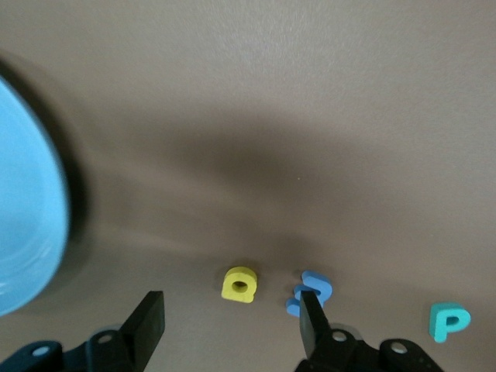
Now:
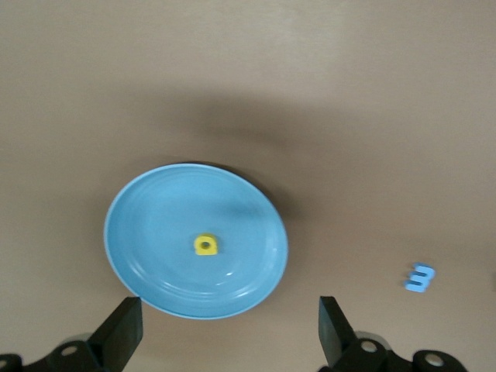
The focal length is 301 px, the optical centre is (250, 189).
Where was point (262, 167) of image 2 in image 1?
[42, 58]
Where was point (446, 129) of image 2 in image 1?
[361, 34]
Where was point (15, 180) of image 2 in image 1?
out of view
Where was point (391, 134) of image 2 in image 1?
[267, 28]
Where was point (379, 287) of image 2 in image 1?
[247, 304]
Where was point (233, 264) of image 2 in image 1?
[1, 232]
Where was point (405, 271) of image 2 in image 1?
[288, 284]
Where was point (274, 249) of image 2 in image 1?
[57, 211]
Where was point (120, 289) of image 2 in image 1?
out of view
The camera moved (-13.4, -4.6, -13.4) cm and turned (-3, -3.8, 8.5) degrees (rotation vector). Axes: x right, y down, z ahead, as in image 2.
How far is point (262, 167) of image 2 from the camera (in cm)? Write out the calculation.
Match in image 1: (42, 58)
Lens distortion: small
Corrected for the turn = (42, 58) rotated by (3, 3.8, -8.5) degrees = (49, 76)
Disparity in x = 49 - 262 = -213 px
Pixels from centre = 49 - 250 = -201 px
Depth = (focal length * move right - pixels from centre * move ahead) / disparity = (301 * (-13.4) - (-201) * (-13.4)) / (-213) = (-4033.4 - 2693.4) / (-213) = -6726.8 / (-213) = 31.6 cm
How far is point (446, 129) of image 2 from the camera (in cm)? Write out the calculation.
Match in image 1: (361, 34)
Lens distortion: small
Corrected for the turn = (361, 34) rotated by (3, 3.8, -8.5) degrees = (361, -8)
Disparity in y = -8 - 129 = -137 px
Pixels from centre = -8 - 189 = -197 px
Depth = (focal length * move down - pixels from centre * move ahead) / disparity = (301 * (-4.6) - (-197) * (-13.4)) / (-137) = (-1384.6 - 2639.8) / (-137) = -4024.4 / (-137) = 29.4 cm
